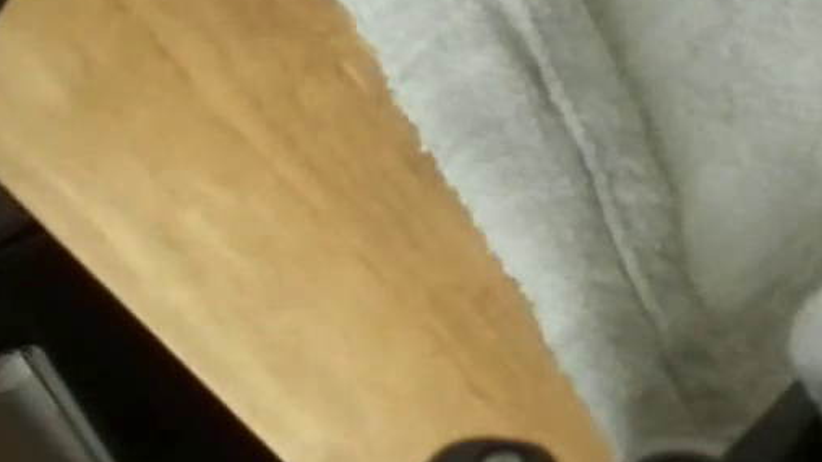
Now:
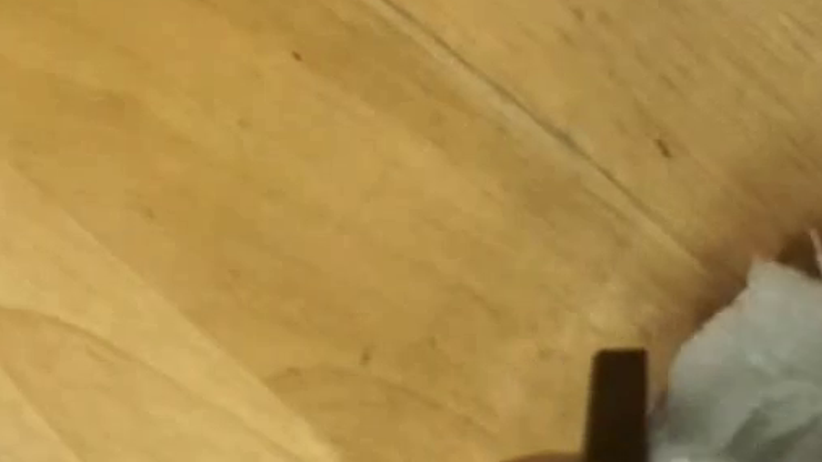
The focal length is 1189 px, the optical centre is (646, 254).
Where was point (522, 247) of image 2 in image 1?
out of view
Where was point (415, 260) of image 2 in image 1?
out of view
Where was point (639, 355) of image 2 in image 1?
on the gripper
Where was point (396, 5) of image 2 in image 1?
out of view
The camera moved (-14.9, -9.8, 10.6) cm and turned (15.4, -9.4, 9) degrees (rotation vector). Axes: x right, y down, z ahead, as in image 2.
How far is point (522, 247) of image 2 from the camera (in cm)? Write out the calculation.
Same point in image 1: out of view, so can't triangulate
Depth by eye ≈ 19.6 cm
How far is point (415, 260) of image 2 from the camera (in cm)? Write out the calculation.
Same point in image 1: out of view, so can't triangulate
Depth by eye ≈ 20.5 cm
